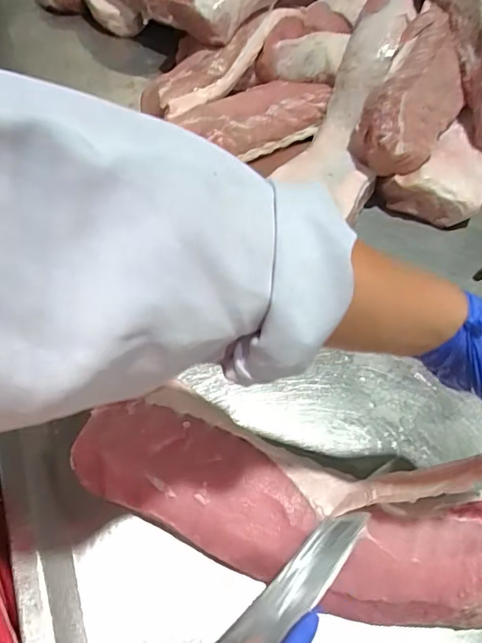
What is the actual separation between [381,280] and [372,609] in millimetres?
320

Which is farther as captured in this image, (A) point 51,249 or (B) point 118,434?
(B) point 118,434

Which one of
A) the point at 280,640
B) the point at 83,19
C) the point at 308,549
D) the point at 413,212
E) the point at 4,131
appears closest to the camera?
the point at 4,131

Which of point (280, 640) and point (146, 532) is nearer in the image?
point (280, 640)

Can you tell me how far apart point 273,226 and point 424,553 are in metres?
0.334

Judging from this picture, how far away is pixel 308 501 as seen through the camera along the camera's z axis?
0.450m

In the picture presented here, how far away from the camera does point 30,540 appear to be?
1.521 feet

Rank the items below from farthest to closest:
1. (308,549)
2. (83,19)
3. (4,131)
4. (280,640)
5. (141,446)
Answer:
(83,19) → (141,446) → (308,549) → (280,640) → (4,131)

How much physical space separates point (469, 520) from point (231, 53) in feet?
2.481

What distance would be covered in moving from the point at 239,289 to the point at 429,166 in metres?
0.544

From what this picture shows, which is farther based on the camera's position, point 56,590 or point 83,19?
point 83,19

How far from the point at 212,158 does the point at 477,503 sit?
0.404 m

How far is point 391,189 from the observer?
710 mm

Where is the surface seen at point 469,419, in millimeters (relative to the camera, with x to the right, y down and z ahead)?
(257, 111, 555)

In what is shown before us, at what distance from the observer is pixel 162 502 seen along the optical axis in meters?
0.458

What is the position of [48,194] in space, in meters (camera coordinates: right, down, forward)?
(-0.084, -0.055, 0.213)

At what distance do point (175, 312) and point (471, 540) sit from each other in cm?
35.8

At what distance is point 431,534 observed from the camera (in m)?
0.434

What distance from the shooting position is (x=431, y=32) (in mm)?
678

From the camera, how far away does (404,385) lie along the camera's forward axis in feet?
1.901

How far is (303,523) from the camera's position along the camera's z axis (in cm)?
44.0

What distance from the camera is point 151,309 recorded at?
23.4 cm

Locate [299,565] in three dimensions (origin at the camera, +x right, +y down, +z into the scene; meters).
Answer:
(0.050, 0.210, 0.423)
